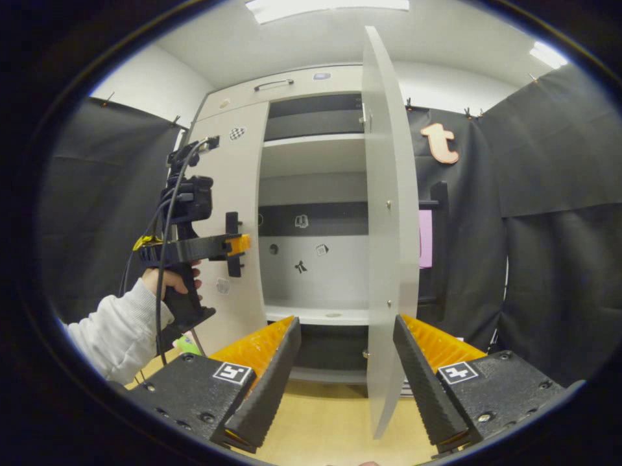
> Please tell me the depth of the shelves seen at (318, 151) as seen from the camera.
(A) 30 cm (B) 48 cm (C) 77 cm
B
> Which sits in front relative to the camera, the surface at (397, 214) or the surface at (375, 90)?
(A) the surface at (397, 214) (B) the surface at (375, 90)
A
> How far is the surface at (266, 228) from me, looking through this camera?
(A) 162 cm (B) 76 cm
B
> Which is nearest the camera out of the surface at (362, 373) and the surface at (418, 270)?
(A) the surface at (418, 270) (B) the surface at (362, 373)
A
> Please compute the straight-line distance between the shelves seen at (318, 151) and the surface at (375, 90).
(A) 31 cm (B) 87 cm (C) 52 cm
A
